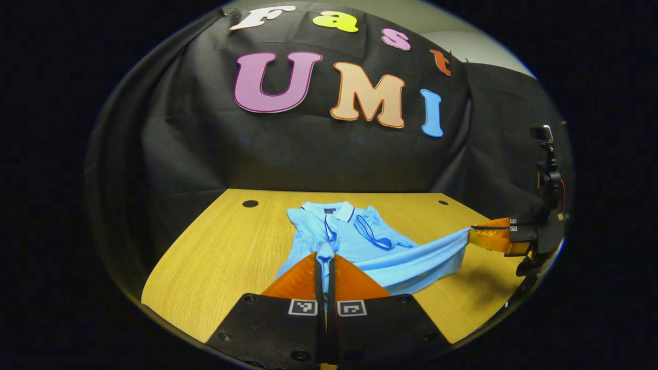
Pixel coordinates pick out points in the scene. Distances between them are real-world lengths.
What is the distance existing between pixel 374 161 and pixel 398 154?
0.117m

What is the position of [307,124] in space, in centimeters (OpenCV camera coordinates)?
(-7.6, -24.8, 56.1)

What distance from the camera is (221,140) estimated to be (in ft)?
1.679

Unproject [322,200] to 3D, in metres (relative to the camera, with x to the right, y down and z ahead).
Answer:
(-0.022, 0.064, 0.587)

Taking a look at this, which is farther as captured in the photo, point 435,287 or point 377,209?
point 377,209

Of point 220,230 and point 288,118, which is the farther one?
point 288,118

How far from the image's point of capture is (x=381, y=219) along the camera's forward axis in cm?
44.4

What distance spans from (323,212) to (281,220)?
5.33 inches

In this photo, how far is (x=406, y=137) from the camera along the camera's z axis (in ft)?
2.053

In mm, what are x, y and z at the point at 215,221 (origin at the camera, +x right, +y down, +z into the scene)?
(-302, 109, 359)

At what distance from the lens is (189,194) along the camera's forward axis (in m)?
0.499

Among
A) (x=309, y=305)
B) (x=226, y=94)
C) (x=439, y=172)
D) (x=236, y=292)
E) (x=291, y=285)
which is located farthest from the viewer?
(x=439, y=172)

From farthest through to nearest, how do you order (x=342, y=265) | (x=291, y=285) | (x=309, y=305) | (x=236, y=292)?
(x=236, y=292) > (x=342, y=265) > (x=291, y=285) > (x=309, y=305)

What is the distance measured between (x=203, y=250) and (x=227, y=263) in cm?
7.5

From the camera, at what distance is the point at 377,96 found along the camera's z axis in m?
0.551

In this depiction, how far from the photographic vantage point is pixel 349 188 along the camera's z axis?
67.6 centimetres

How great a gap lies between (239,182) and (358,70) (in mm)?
692

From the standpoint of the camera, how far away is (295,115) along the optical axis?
541 millimetres

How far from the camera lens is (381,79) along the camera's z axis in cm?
52.6

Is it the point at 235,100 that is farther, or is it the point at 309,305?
the point at 235,100

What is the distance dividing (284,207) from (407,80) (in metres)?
0.777

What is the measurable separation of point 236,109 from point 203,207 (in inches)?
18.09

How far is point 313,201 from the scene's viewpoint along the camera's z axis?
57.2 centimetres
